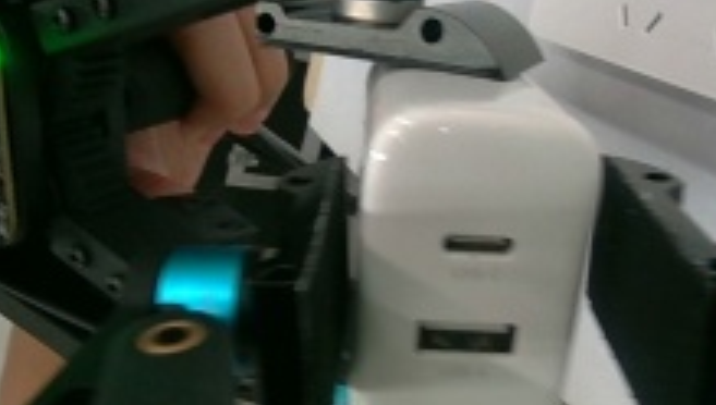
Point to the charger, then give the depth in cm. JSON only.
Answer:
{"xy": [475, 272], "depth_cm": 8.4}

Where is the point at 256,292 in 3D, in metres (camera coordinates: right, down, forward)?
(-0.010, 0.009, 0.072)

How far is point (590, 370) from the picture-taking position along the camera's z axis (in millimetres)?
269

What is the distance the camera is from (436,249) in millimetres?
83

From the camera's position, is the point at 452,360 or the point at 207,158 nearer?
the point at 452,360

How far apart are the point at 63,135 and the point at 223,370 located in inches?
3.77

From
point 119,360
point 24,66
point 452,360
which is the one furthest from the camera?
point 24,66

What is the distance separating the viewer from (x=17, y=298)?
145mm

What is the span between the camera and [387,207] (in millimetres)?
82

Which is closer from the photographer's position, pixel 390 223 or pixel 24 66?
pixel 390 223

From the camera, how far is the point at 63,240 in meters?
0.14

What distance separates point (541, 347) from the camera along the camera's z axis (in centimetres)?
8.7

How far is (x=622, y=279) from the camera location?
0.293 feet

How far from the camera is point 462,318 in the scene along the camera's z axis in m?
0.09

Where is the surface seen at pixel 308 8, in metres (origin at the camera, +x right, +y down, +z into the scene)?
(-0.007, -0.030, 0.109)

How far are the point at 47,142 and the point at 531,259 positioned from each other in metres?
0.10

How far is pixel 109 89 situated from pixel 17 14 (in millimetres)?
25

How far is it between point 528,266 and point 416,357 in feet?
0.06
